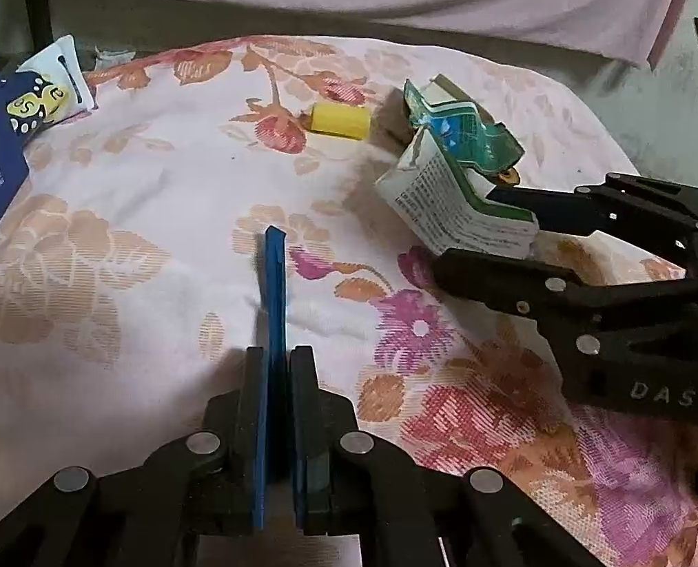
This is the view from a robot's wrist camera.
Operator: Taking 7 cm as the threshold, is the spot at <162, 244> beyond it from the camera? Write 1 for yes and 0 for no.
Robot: 1
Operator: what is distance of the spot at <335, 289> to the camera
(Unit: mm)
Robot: That's 135 mm.
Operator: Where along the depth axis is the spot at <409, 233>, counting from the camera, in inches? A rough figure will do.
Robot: The spot at <409, 233> sits about 7 in away.
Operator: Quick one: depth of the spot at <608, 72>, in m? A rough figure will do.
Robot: The camera is 1.06 m from the spot at <608, 72>.
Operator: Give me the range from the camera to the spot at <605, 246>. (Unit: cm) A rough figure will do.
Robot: Maybe 21 cm.
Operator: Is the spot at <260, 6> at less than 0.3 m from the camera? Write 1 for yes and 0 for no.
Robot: 0
